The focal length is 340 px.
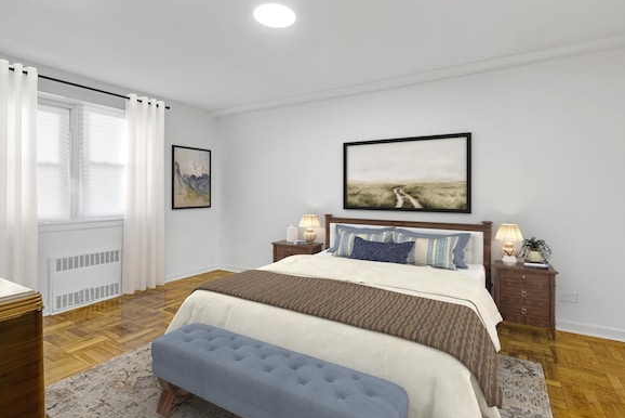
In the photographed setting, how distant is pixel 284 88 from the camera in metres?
4.36

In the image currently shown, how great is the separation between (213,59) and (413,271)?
2.85 meters

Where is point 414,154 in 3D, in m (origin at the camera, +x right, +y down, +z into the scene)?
(1.22, -0.65, 3.98)

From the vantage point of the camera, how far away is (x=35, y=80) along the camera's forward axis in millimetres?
3458

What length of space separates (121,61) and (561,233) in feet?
15.5

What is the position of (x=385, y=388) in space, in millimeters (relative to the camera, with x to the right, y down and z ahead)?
(336, 820, 1532)

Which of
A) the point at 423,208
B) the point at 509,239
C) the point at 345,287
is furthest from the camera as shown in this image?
the point at 423,208

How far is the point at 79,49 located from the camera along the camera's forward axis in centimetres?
322

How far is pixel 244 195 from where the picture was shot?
548 centimetres

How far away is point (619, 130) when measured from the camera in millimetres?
2983

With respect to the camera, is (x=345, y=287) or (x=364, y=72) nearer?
(x=345, y=287)

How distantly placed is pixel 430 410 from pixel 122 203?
14.1 ft

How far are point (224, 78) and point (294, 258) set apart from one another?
2266 mm

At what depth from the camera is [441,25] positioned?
2.71 metres

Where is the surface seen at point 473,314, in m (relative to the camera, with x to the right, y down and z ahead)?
(1.01, 0.66, 2.09)

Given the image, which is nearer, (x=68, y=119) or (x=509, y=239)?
(x=509, y=239)

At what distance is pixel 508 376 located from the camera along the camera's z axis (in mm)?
2424

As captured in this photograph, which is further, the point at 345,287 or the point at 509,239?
the point at 509,239

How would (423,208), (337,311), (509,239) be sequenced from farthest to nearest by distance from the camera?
(423,208), (509,239), (337,311)

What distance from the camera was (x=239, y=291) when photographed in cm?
251

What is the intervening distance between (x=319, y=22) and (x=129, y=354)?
3.09m

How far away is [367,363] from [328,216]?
2.87 meters

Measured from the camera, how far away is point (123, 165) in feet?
14.5
